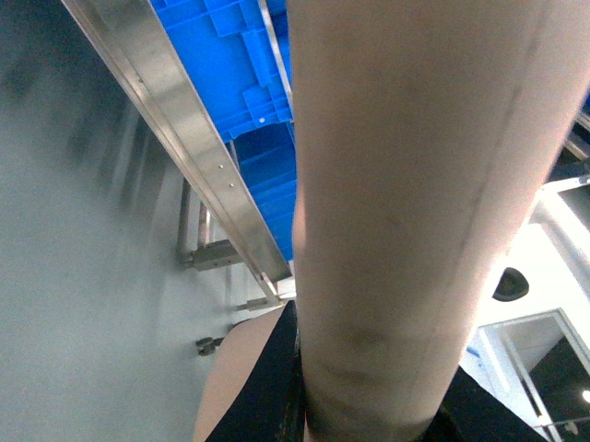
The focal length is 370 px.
### What's the range from the camera to pixel (x=383, y=387) in inches? Digits only.
2.4

### Which is nearest the camera out of pixel (x=330, y=134) and pixel (x=294, y=341)?
pixel (x=330, y=134)

### Would you say pixel (x=416, y=180) is behind pixel (x=271, y=111), depth-wise, from the camera's view?
No.

